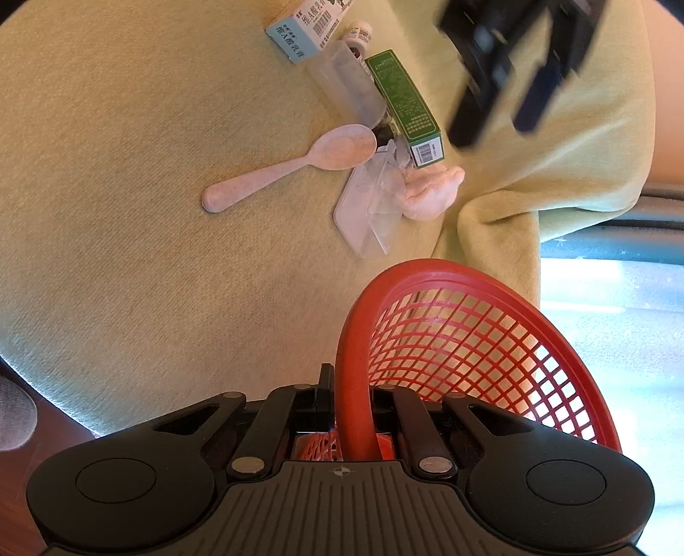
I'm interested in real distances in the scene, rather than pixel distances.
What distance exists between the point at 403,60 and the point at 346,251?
31.9 centimetres

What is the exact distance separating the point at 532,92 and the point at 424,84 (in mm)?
347

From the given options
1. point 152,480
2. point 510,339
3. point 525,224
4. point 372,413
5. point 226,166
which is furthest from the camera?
point 525,224

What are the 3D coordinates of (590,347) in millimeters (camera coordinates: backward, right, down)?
(-378, 397, 70)

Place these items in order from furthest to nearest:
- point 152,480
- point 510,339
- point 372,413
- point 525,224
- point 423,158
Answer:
point 525,224, point 423,158, point 510,339, point 372,413, point 152,480

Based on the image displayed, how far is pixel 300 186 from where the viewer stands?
7.89 inches

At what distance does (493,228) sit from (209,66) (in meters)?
0.493

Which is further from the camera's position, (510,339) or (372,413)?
(510,339)

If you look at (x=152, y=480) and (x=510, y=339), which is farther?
(x=510, y=339)

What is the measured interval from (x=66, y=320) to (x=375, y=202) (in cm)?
24.4

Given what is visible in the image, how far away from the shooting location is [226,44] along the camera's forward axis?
0.441ft

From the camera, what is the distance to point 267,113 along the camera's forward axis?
169mm

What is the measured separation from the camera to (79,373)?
0.349ft

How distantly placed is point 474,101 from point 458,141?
3.1 centimetres

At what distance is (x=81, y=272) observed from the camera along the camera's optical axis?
0.102m

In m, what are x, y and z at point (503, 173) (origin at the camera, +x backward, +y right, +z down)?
(-0.463, 0.288, -0.218)

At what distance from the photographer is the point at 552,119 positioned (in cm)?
35.3

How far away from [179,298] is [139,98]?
100 mm

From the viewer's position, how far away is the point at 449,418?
0.080 meters

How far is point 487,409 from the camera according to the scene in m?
0.077

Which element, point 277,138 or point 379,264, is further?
point 379,264

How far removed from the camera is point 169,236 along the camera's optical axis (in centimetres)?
13.3

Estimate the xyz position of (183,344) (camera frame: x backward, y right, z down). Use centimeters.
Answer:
(-14.6, -7.4, 2.1)
